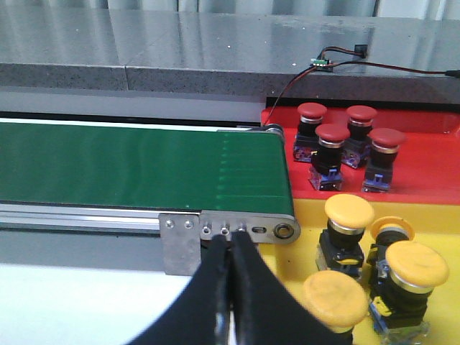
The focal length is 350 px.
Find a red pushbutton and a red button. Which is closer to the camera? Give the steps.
Red pushbutton: at (312, 111), depth ≈ 44.8 cm
Red button: at (329, 132), depth ≈ 39.3 cm
Comparison: 39.3 < 44.8
Closer to the camera: red button
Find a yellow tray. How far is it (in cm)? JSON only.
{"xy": [435, 223], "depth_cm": 35.8}
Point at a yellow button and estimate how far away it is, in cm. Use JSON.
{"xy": [350, 211], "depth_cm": 27.3}
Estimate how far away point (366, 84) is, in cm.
52.4
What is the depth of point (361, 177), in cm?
45.1
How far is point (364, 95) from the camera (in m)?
0.533
